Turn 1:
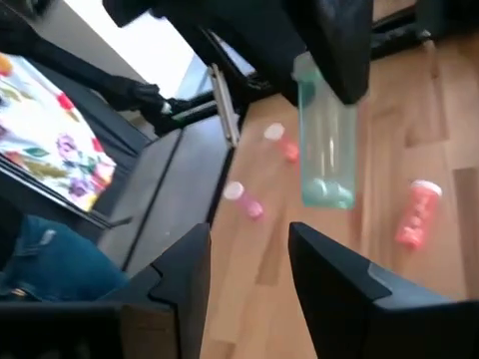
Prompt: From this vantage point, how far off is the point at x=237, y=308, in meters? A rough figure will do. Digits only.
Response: 0.4

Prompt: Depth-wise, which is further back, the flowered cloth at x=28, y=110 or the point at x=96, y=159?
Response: point at x=96, y=159

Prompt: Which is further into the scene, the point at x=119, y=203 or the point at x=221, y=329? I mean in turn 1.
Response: point at x=119, y=203

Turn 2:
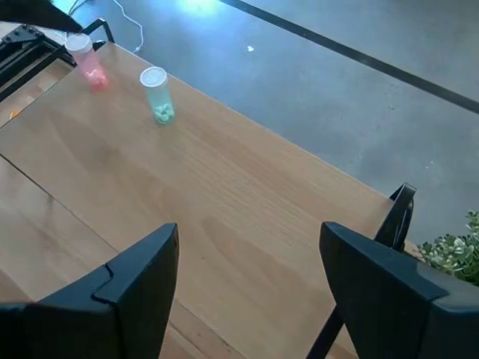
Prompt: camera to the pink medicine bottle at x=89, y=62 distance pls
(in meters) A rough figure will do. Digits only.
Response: 0.4

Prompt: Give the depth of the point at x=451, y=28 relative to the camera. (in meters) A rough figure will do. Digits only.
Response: 1.9

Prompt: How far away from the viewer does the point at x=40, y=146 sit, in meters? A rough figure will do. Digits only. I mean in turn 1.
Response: 1.8

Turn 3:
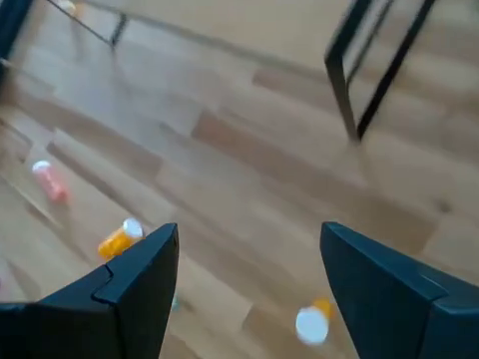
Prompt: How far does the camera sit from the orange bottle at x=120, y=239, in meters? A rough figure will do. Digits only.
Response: 0.4

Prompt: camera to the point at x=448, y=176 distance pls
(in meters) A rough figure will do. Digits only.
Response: 0.3

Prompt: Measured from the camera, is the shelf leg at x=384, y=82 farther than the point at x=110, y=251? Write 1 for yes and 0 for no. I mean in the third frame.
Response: 0

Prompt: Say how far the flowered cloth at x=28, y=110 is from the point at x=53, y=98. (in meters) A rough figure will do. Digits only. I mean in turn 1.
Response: 0.2

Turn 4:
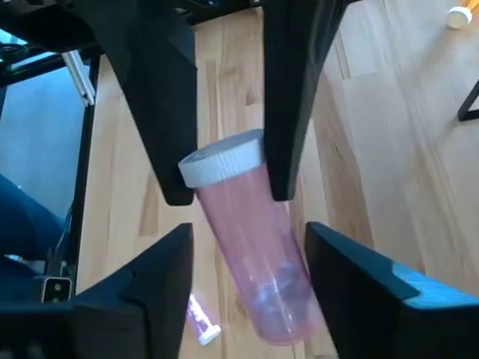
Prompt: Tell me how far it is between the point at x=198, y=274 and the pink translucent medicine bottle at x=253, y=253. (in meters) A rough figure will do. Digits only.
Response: 0.3

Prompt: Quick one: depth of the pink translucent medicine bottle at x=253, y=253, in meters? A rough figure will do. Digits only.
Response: 0.1

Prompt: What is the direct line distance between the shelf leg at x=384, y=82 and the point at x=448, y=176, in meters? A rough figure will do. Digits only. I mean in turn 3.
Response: 0.1

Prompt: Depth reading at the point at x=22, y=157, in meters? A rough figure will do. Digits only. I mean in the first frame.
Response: 1.7

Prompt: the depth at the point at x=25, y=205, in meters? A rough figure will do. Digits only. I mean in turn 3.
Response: 0.5

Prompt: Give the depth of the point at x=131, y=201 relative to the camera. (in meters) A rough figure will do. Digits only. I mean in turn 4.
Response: 0.5

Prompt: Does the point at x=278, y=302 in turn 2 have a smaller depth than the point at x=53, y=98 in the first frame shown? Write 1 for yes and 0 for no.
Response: 1

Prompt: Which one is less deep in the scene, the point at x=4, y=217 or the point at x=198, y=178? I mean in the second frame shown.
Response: point at x=198, y=178

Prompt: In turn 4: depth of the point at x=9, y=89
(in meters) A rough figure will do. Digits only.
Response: 1.9

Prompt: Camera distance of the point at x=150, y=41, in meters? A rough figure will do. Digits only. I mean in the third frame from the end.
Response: 1.8

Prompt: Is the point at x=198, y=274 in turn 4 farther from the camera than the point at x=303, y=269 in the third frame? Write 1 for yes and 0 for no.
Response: 1

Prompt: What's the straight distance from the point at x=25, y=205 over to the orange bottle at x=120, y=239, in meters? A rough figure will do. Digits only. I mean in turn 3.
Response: 0.2

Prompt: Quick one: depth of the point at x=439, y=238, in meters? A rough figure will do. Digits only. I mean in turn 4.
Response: 0.3

